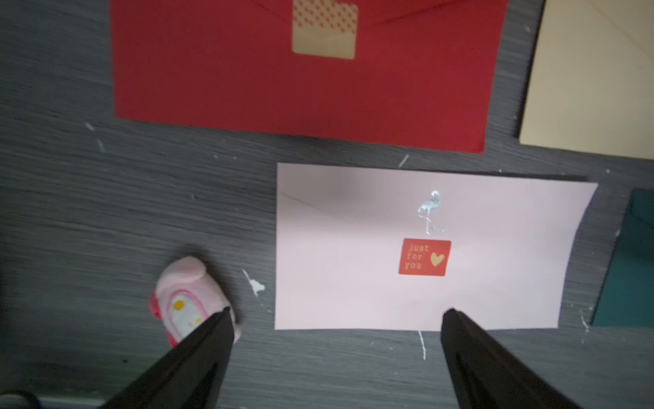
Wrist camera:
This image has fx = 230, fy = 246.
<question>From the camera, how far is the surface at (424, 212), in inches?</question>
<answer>approximately 6.2 in</answer>
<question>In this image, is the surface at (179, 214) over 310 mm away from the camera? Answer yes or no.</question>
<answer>no</answer>
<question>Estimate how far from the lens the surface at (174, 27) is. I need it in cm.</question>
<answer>approximately 12.4 cm</answer>
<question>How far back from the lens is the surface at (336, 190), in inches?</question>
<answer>approximately 5.9 in</answer>
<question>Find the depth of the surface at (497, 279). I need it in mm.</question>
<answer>approximately 171 mm</answer>
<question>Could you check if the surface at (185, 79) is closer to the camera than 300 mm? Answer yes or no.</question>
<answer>yes</answer>
